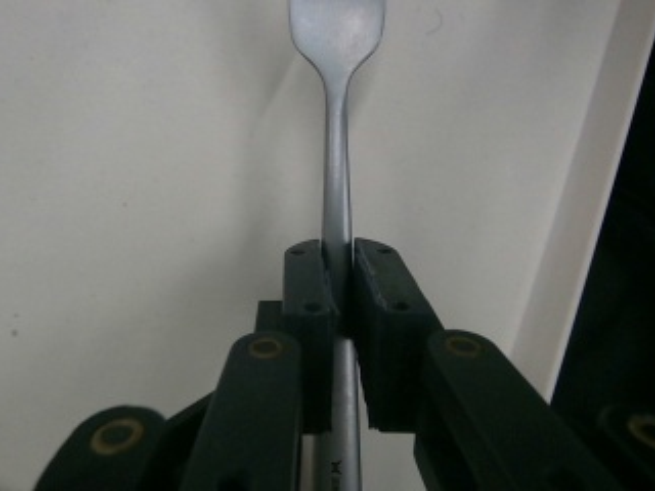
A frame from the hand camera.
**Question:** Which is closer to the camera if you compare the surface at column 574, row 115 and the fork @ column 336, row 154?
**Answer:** fork @ column 336, row 154

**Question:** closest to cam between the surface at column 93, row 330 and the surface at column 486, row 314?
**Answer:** surface at column 93, row 330

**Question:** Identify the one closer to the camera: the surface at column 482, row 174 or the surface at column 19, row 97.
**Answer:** surface at column 19, row 97

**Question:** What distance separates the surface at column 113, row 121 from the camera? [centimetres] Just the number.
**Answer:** 11

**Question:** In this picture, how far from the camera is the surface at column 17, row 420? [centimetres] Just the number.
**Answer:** 10

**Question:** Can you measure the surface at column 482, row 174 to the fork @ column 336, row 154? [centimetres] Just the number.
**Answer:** 8

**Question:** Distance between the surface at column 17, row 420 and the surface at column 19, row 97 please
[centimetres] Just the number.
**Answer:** 8

